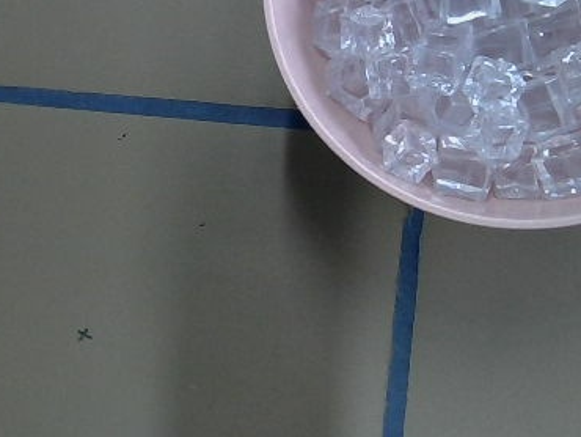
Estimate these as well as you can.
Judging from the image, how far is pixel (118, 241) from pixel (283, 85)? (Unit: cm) 12.2 centimetres
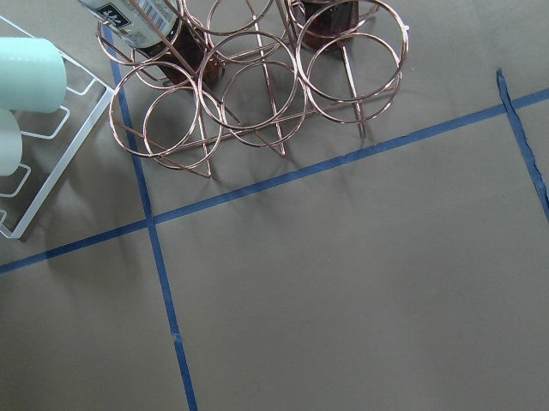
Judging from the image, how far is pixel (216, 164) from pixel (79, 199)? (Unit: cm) 18.1 centimetres
